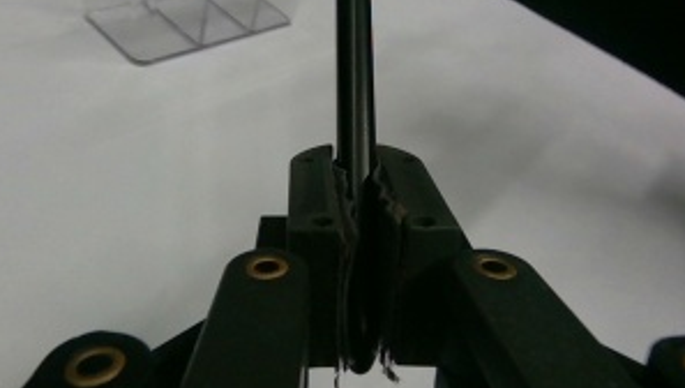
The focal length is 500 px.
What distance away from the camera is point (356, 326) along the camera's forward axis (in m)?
0.081

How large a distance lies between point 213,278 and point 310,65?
6.71 inches

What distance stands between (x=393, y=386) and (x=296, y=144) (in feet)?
0.422

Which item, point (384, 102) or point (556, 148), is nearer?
point (384, 102)

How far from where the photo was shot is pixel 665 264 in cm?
29.2

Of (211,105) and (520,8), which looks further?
(520,8)

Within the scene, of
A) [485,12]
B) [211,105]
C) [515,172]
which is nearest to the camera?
[211,105]

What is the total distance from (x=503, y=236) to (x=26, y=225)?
0.220 metres

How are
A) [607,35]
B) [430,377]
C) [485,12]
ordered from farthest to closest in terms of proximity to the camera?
[607,35] → [485,12] → [430,377]

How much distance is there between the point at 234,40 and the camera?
0.311 metres

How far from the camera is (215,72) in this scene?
0.282 metres

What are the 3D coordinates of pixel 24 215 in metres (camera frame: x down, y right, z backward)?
(0.009, -0.123, -0.185)

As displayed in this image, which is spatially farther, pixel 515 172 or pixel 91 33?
pixel 515 172

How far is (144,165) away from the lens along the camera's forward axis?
221mm

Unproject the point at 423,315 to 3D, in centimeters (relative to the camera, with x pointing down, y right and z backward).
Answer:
(1.8, 1.2, -7.6)

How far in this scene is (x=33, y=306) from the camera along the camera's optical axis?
165 mm

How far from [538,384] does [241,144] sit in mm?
214

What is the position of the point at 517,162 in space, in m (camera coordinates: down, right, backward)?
(-0.019, 0.107, -0.315)

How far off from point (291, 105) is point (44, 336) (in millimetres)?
173

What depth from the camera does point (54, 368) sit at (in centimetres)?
5.7

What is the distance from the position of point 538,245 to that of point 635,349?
2.41 inches

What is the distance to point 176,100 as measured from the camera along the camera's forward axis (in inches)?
10.07

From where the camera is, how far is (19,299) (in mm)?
165
